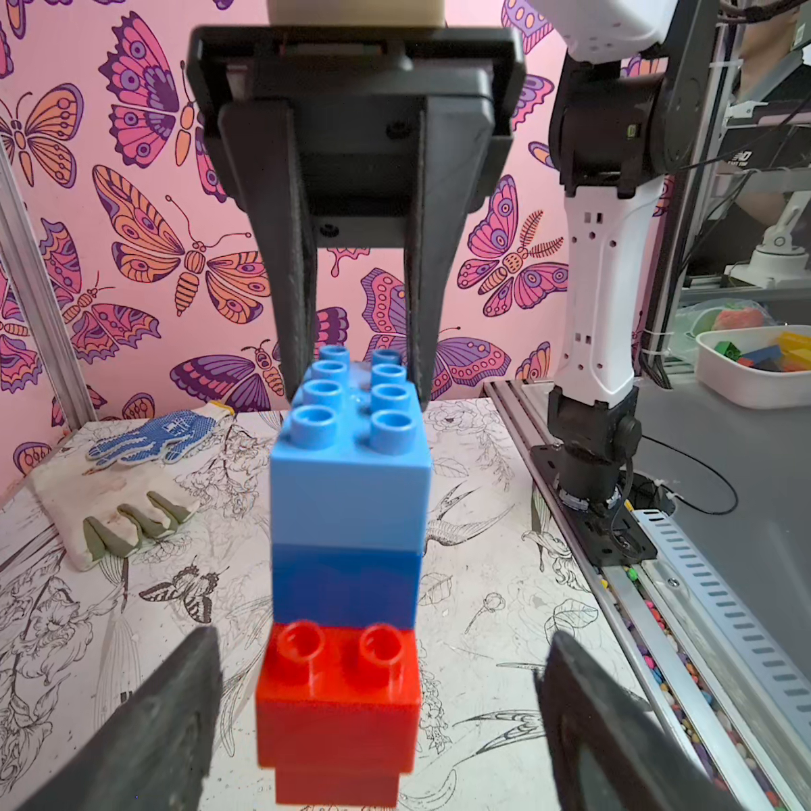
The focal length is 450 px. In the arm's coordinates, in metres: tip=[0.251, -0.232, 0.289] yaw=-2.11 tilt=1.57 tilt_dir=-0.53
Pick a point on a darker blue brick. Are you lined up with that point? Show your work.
Darker blue brick: pixel (345, 586)
Spot straight below the gripper: (384, 653)
Gap right in the picture ≈ -0.007 m
Gap up in the picture ≈ 0.004 m
Picture right, in the arm's axes = (cos(yaw), sin(yaw)) = (cos(-2.11), sin(-2.11)) = (-0.513, -0.858)
Picture up, in the arm's axes = (-sin(yaw), cos(yaw)) = (0.858, -0.513)
Move = gap right · picture right + gap up · picture up = -0.007 · (-0.513, -0.858) + 0.004 · (0.858, -0.513) = (0.007, 0.004) m
Goal = tip + move = (0.251, -0.232) + (0.007, 0.004) = (0.258, -0.228) m
Length of the move = √(0.007² + 0.004²) = 0.008 m
Lined up (within 0.02 m)? 0.008 < 0.02, so yes
